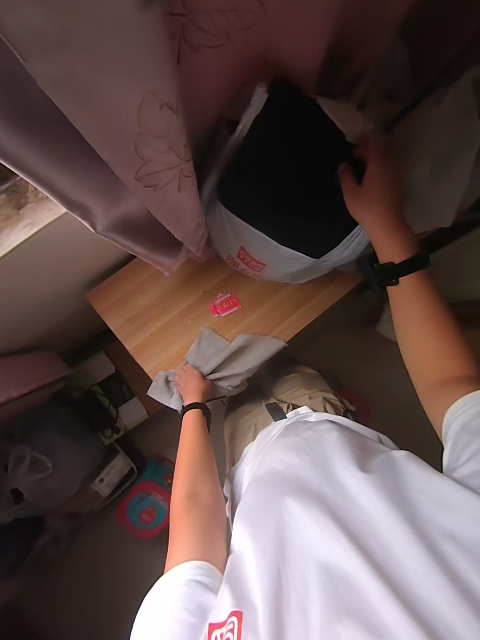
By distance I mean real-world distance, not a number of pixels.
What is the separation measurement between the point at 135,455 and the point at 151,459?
0.092 m

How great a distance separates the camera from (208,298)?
73.7 centimetres

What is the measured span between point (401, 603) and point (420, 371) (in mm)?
276

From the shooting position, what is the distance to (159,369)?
28.41 inches

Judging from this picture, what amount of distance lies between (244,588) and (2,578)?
1629mm

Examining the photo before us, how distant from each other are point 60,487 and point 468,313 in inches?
95.09

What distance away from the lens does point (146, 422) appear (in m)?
1.280

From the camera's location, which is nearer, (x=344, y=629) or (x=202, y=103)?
(x=344, y=629)

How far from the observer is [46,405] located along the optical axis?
1007 mm

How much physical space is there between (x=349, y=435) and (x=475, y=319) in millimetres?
1752

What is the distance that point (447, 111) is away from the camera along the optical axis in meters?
0.394

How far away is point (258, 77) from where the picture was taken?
0.412 meters

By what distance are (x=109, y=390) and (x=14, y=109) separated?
142.5 cm

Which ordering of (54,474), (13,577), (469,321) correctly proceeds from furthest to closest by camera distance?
(469,321)
(13,577)
(54,474)

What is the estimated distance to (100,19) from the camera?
0.475ft

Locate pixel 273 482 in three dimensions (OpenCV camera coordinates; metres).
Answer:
(0.047, 0.226, 0.328)

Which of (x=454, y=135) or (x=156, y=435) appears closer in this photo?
(x=454, y=135)

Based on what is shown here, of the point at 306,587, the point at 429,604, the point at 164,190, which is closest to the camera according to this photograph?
the point at 429,604

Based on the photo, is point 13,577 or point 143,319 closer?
point 143,319

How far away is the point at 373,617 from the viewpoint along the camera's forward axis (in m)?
0.174

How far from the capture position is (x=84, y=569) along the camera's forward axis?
125.8 cm

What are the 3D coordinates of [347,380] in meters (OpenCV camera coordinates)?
(0.436, 0.248, 0.956)

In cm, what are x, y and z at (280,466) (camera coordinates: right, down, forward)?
(6.2, 22.2, 35.7)
